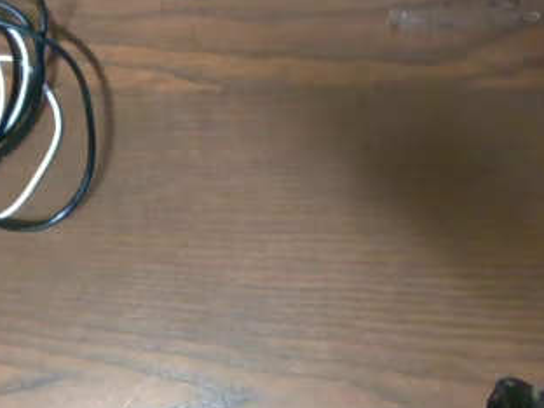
The image puts point column 393, row 271 at a depth of thirty-two centimetres.
From the lens, point column 149, row 185 is about thirty-four centimetres away.
The vector from point column 72, row 114 to point column 428, row 309 has a length of twenty-four centimetres.
From point column 393, row 271 to point column 149, row 185 it is fifteen centimetres.
Seen from the camera, point column 428, row 309 lies at a depth of thirty-one centimetres.
Along the camera's viewing axis, point column 72, row 114 is thirty-five centimetres out.
The distance between the camera and point column 265, row 344 comes out to thirty-one centimetres.
distance from point column 159, row 122 to point column 360, row 293 is roughly sixteen centimetres
